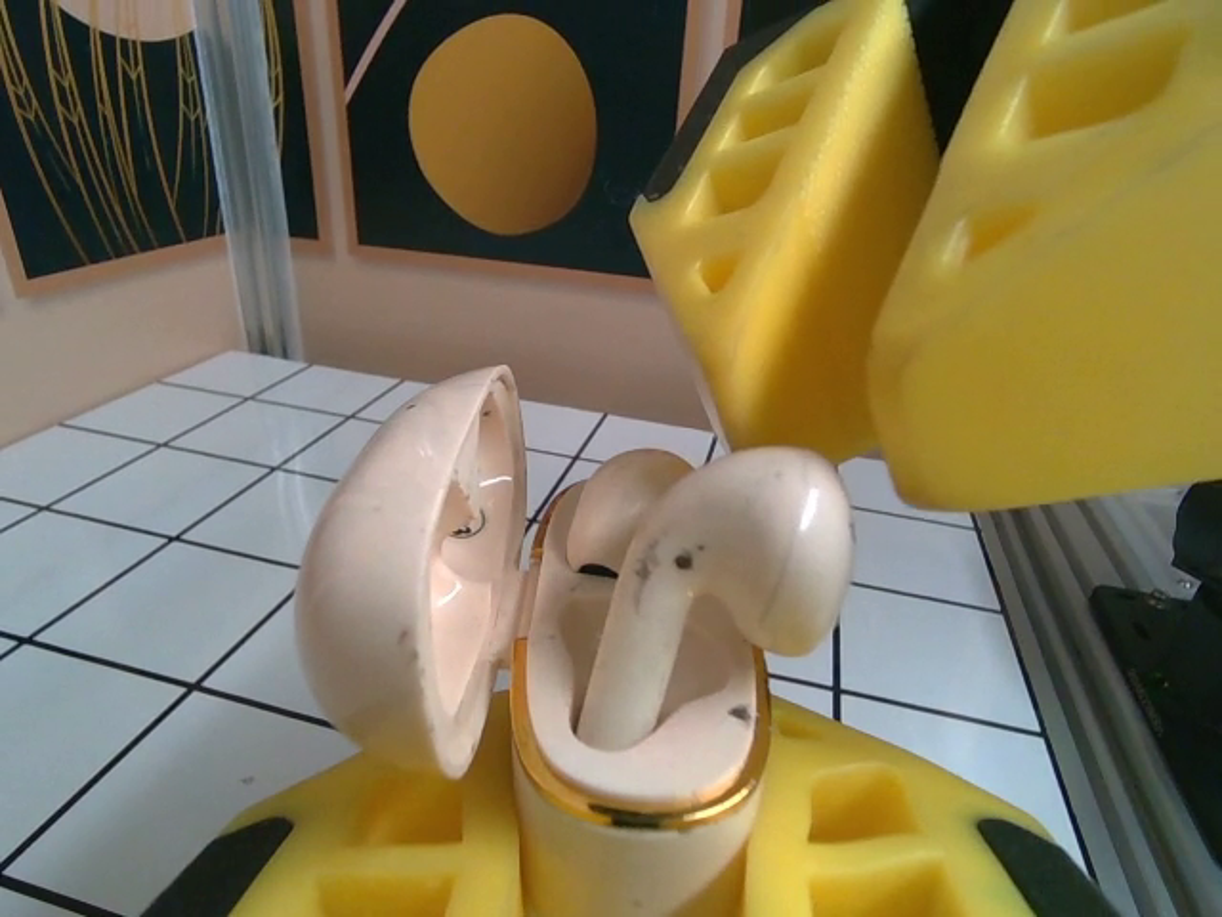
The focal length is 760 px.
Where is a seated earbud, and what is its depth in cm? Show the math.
Location: (625, 488)
Opposite edges: (572, 569), (657, 451)
Apparent size = sqrt((657 - 572)^2 + (569 - 451)^2) = 145 px
True size ≈ 1.7 cm
Depth = focal length * true size / apparent size = 760 * 1.7 / 145 = 8.9 cm
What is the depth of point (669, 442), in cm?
63.7
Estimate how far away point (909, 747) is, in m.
0.35
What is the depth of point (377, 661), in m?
0.06
